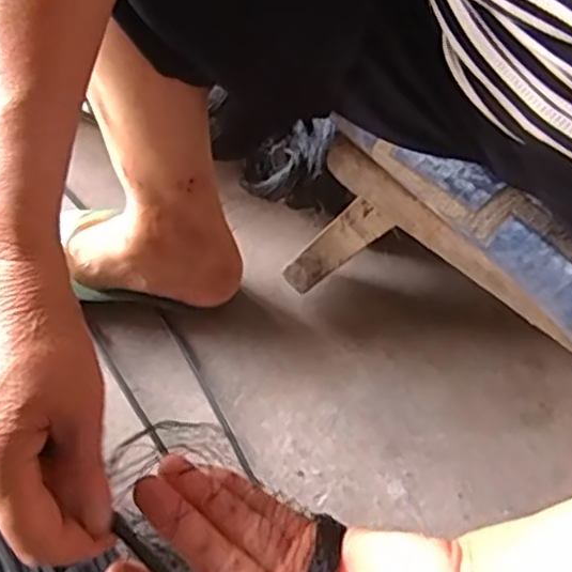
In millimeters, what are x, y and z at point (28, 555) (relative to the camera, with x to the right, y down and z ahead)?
(-101, 101, 283)

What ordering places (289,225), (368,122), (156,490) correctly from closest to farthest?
1. (156,490)
2. (368,122)
3. (289,225)

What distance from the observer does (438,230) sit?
1.566 ft

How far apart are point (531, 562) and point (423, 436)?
0.308 metres

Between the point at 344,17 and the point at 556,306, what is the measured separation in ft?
0.670

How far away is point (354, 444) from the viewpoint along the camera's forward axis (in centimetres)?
58.1

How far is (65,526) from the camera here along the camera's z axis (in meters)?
0.296

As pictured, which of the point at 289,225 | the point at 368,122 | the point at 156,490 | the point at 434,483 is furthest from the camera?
the point at 289,225

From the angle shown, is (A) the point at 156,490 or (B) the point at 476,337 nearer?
(A) the point at 156,490

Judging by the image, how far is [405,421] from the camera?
596 millimetres

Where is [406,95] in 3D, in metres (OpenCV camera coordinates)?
(0.071, -0.114, 0.409)

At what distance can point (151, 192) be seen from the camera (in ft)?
1.656

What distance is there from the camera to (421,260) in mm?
660

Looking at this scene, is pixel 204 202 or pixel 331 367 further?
pixel 331 367

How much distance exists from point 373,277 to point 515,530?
1.174 feet

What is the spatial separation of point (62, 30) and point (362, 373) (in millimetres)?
401

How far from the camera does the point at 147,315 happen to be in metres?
0.582

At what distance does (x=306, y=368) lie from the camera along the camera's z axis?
59.8 centimetres

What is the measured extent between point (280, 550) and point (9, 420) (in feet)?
0.427

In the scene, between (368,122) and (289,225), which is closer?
(368,122)

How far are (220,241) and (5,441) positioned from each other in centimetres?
30.1

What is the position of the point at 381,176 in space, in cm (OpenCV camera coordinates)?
(6.3, -7.6, 47.7)

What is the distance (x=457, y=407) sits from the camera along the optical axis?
603mm
